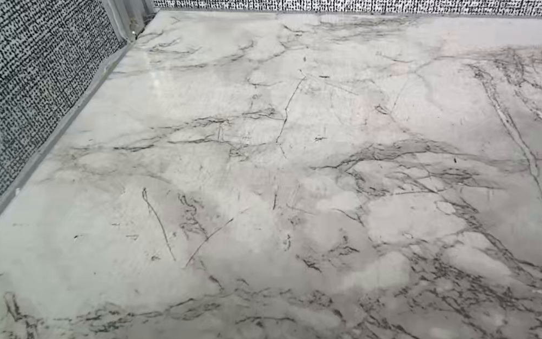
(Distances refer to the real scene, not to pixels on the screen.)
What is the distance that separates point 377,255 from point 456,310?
4.7 cm

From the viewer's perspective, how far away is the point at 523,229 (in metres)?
0.206

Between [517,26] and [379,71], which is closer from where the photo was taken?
[379,71]

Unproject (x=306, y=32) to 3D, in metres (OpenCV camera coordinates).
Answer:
(0.038, -0.132, 0.368)

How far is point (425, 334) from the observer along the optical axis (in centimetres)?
17.8

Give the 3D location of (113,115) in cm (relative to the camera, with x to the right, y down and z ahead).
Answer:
(-12.8, -4.2, 31.0)

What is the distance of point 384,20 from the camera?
1.203 ft

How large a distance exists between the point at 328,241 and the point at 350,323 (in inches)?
1.77

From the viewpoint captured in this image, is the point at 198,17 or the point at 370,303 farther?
the point at 198,17

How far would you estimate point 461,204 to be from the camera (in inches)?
8.71

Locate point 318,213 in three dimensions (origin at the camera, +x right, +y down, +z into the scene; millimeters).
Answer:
(31, 26, 228)

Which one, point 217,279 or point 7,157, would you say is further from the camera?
point 7,157

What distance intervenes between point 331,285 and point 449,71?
215 mm

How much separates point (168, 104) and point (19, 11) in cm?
16.3

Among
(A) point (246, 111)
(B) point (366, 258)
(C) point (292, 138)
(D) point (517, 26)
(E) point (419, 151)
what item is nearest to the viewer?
(B) point (366, 258)

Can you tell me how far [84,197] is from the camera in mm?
256

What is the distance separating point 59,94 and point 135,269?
0.257m

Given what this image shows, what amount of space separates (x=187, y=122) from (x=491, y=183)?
224 millimetres

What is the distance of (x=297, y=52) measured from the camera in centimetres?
34.7

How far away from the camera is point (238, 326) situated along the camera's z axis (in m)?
0.190

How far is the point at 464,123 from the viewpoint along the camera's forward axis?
0.866 feet

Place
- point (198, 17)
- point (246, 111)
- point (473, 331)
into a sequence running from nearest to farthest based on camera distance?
point (473, 331), point (246, 111), point (198, 17)

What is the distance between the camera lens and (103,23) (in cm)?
44.5
